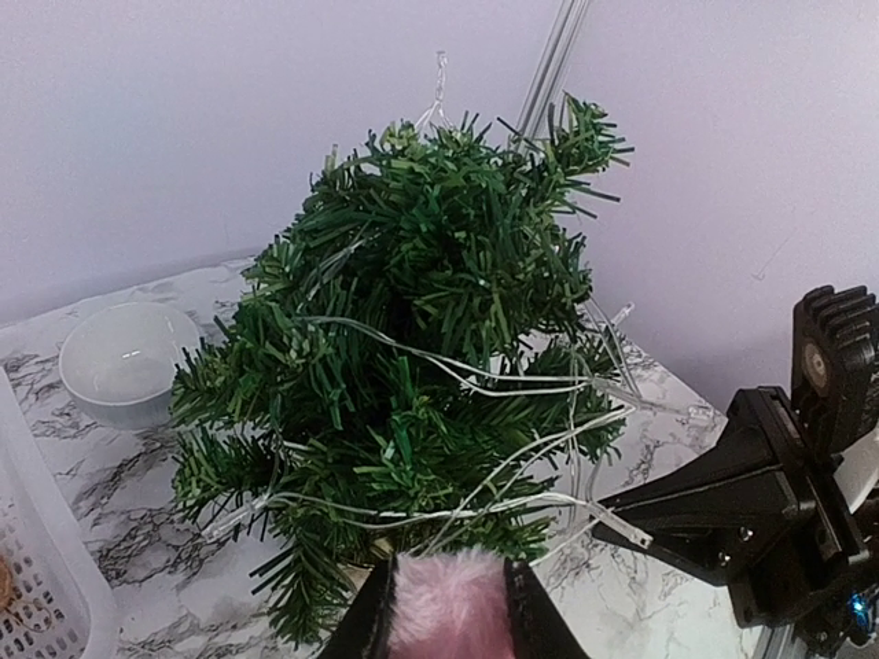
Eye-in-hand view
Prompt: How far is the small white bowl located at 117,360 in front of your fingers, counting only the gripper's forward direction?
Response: About 224 mm

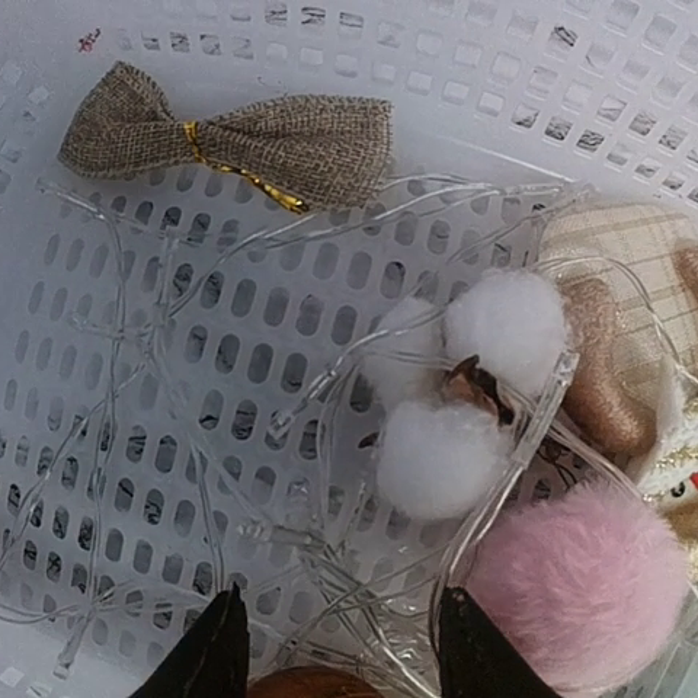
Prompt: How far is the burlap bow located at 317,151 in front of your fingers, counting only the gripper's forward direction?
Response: About 71 mm

